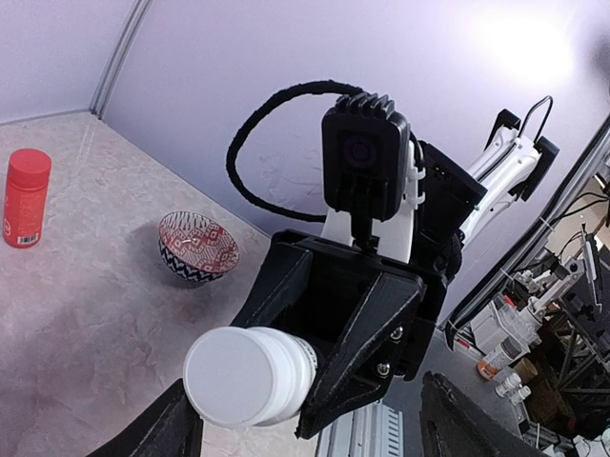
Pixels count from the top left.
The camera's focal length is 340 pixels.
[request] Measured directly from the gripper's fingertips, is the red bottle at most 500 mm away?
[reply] Yep
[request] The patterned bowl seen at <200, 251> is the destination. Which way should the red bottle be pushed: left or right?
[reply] Right
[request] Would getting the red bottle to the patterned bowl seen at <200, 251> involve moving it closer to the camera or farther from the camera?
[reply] Farther
